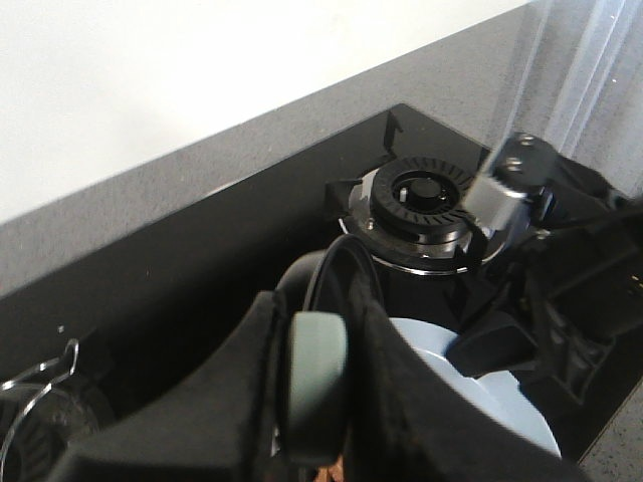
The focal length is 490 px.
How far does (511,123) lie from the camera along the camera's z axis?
0.680 m

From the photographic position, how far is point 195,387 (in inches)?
3.02

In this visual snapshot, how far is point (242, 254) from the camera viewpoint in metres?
0.484

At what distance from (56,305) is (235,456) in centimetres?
44.5

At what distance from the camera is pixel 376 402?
0.269ft

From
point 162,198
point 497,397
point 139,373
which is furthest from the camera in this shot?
point 162,198

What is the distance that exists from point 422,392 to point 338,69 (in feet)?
2.247

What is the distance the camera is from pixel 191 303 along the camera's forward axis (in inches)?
17.22

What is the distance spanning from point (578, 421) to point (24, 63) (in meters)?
0.547

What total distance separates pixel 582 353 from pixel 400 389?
199 mm

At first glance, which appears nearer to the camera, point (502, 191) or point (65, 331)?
point (502, 191)

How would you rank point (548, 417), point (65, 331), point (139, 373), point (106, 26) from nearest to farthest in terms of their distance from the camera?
1. point (548, 417)
2. point (139, 373)
3. point (65, 331)
4. point (106, 26)

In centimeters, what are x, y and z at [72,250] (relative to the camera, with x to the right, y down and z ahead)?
(-24.5, 3.1, 48.8)

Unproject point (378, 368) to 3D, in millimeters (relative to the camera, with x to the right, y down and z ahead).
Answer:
(10, 26, 88)

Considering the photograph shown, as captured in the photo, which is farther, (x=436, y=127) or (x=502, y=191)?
(x=436, y=127)

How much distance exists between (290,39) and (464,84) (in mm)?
288

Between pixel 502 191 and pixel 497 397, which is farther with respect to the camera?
pixel 497 397

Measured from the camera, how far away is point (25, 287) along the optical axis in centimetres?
45.2

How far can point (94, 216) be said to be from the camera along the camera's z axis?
52.4 cm

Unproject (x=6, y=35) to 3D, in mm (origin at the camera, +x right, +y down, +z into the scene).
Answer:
(-271, -157, 425)

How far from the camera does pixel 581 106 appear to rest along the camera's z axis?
71.4cm

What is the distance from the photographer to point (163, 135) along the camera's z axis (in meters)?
0.585

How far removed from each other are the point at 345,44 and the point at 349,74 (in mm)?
52
